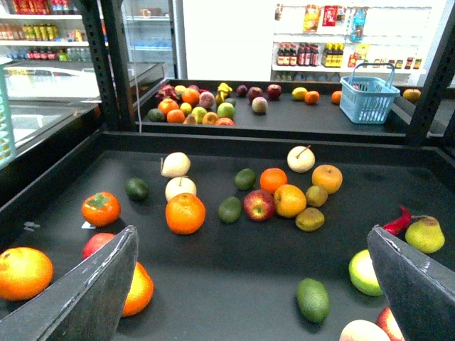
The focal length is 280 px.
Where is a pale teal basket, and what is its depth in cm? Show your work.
Location: (367, 96)
Endpoints: (342, 93), (399, 93)
Span in pixels = 399 - 342 = 57 px
True span: about 28.6 cm
Distance from the camera = focal length * true span / span in pixels = 280 * 28.6 / 57 = 140.5 cm
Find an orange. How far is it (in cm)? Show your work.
Location: (185, 211)
Endpoints: (185, 192), (185, 234)
Span in pixels = 234 - 192 = 42 px
True span: about 10.0 cm
Distance from the camera = focal length * true span / span in pixels = 280 * 10.0 / 42 = 66.7 cm
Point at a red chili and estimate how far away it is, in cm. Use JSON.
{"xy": [400, 224], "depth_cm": 69.6}
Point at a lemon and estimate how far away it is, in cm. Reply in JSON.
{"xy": [299, 92], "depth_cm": 178.0}
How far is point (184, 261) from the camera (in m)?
0.63
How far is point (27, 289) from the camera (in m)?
0.51
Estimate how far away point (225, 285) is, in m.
0.58
